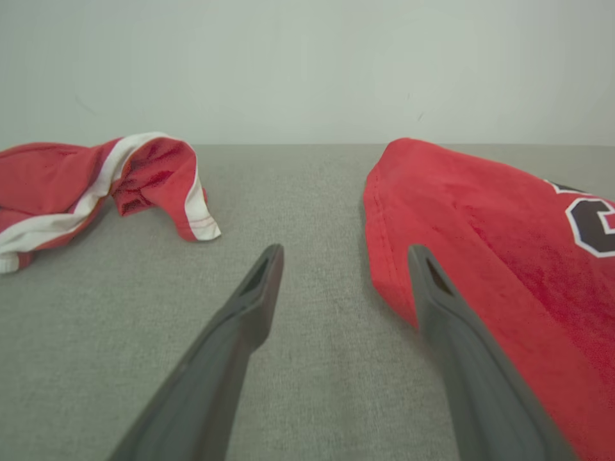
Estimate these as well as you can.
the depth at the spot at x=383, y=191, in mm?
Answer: 265
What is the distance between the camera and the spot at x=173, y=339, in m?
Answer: 0.190
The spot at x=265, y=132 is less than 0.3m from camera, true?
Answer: no
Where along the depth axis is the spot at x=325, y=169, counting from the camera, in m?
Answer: 0.354
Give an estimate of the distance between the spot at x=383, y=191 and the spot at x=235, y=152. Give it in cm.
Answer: 21.5
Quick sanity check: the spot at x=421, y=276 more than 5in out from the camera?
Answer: no
